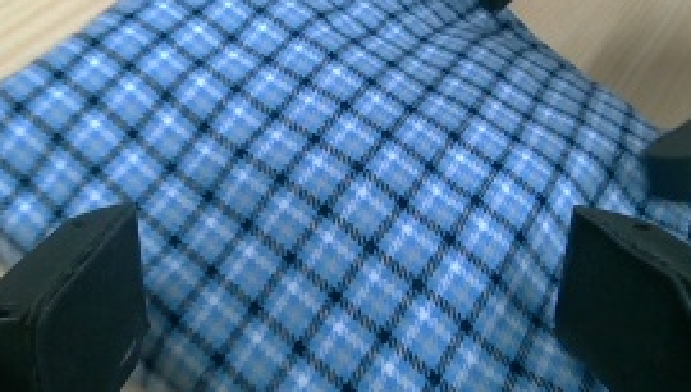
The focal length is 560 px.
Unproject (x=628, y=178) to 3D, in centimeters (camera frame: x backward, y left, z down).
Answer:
(-12.9, -6.3, -0.4)

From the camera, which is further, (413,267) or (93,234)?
(413,267)

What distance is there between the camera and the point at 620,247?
0.077 metres

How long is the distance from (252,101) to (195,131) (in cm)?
1.4

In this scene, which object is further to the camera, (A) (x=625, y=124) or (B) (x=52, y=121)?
(A) (x=625, y=124)

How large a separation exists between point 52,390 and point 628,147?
5.06 inches

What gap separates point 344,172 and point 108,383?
2.19 inches

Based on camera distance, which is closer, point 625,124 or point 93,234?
point 93,234

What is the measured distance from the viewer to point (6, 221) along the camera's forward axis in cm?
10.5

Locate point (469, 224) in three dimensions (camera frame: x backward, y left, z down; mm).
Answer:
(-106, -23, 5)

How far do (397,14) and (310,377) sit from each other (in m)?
0.100

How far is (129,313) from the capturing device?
0.266ft

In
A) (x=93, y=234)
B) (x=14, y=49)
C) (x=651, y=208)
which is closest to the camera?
(x=93, y=234)

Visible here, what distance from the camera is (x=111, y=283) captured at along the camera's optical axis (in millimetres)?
76

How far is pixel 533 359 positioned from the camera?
9.8 centimetres

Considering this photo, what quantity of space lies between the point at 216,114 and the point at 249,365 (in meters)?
0.052

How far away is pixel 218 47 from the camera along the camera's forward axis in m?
0.124

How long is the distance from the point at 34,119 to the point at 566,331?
0.109 meters

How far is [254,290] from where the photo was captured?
0.327 ft

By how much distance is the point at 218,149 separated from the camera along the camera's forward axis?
11.2cm

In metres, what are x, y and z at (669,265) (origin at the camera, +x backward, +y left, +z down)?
(-0.071, -0.040, 0.009)

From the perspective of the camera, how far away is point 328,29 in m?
0.133

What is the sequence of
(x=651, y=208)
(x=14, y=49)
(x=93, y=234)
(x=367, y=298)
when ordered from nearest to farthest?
(x=93, y=234) < (x=367, y=298) < (x=651, y=208) < (x=14, y=49)
